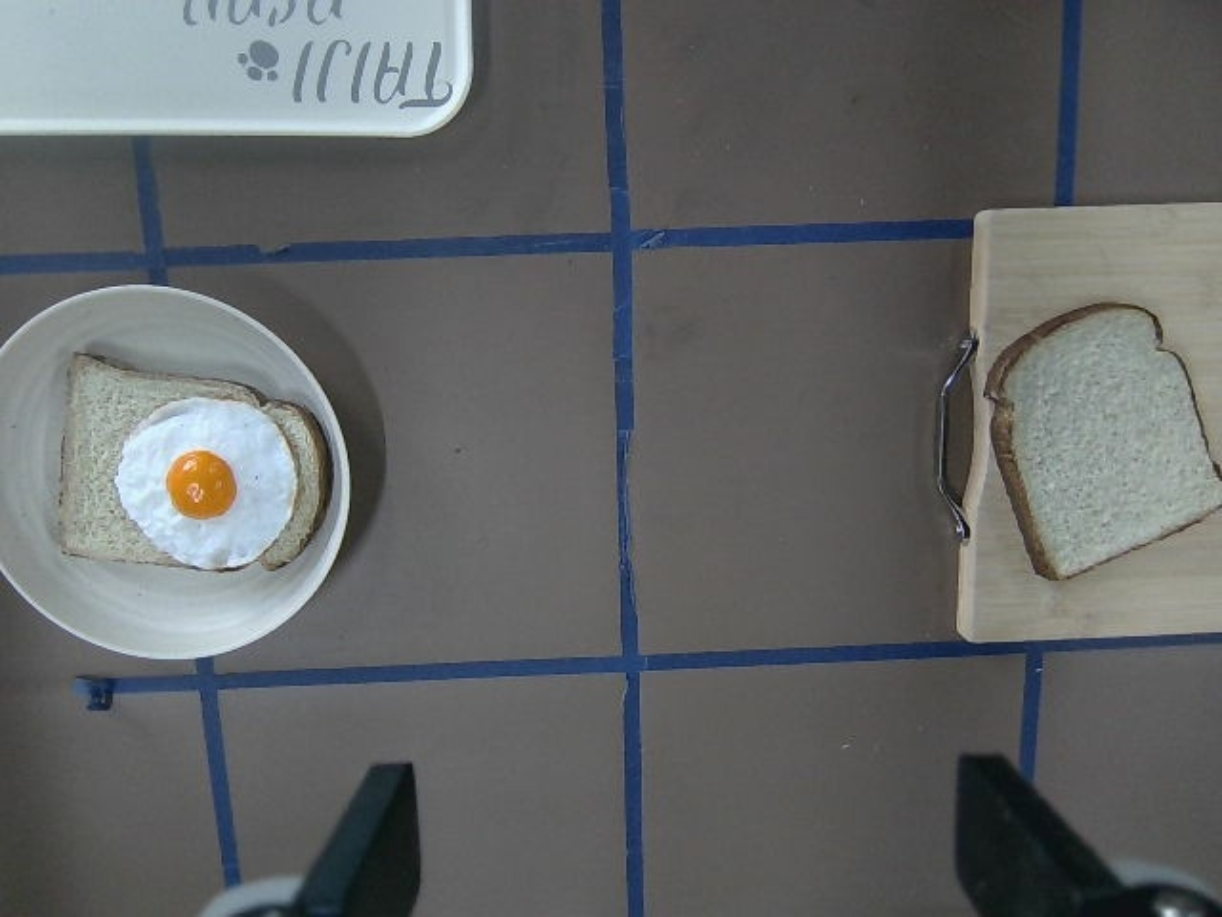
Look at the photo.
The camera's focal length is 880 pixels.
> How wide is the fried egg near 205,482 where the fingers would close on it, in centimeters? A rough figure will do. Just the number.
9
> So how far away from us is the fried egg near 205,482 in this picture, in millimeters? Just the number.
458
